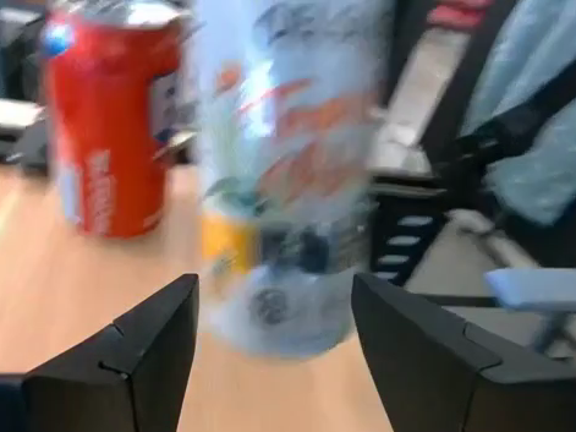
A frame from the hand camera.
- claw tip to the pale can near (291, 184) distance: 0.03 metres
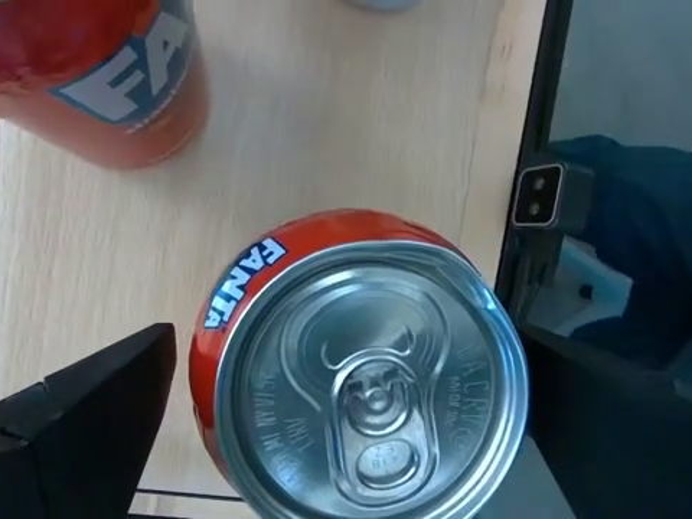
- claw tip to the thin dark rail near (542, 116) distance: 0.34 metres
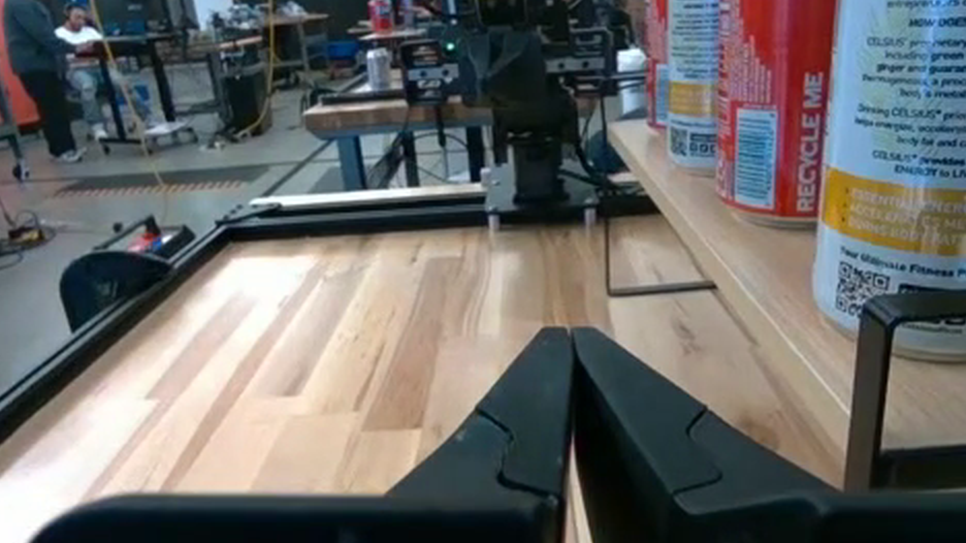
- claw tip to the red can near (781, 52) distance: 0.19 metres
